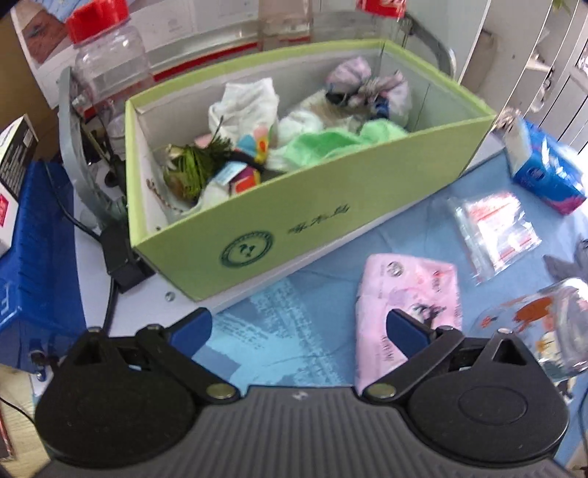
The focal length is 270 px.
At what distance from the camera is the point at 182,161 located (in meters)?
0.202

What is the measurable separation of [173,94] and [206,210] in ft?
0.505

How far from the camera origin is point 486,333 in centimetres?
17.3

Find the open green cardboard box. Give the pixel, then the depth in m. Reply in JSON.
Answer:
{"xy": [330, 220], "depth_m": 0.187}

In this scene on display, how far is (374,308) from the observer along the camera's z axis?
0.175m

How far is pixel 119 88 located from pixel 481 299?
14.92 inches

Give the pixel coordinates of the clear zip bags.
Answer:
(496, 228)

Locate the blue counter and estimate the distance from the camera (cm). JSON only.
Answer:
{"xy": [308, 312], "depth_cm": 20.4}

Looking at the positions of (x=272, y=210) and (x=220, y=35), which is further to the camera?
(x=220, y=35)

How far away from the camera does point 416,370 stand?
67 mm

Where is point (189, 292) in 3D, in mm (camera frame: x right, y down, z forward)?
(-75, 31, 170)

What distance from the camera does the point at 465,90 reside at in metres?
0.192

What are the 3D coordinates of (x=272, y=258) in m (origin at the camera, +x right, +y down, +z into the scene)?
(-0.021, 0.009, 0.190)

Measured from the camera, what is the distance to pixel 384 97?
0.683 feet

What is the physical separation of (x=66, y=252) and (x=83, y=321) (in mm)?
71

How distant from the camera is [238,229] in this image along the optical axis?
0.144 meters

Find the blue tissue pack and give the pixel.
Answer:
(543, 172)

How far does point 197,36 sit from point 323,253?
0.272 metres

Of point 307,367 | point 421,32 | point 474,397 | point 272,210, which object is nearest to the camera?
point 474,397

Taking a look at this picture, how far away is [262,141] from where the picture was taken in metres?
0.204

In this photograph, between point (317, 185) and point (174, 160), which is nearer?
point (317, 185)
